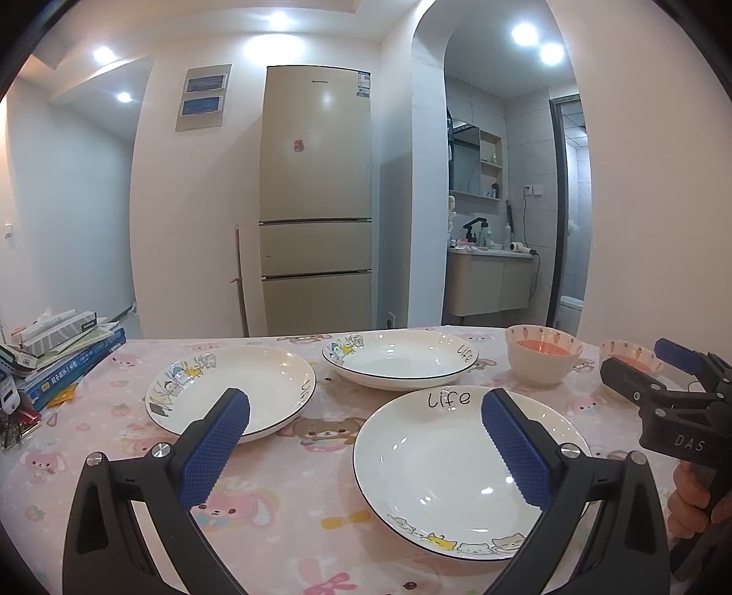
[request] Measure point x=235, y=516 to point x=502, y=269, straight line.
Options: 3.32 m | 1.91 m | 5.77 m | 10.03 m
[reply] 1.91 m
[request] Where along the depth axis is point x=502, y=269, counting from the camera?
Options: 0.54 m | 3.06 m | 1.72 m | 0.96 m
[reply] 1.72 m
[request] When you look at this photo, can you tell me which of the two, point x=518, y=110 or point x=235, y=516, is positioned farther away from the camera that took it?
Options: point x=518, y=110 | point x=235, y=516
[reply] point x=518, y=110
[request] In this picture, how far from the camera is point x=329, y=487?
Options: 0.27 m | 0.38 m | 0.19 m
[reply] 0.19 m
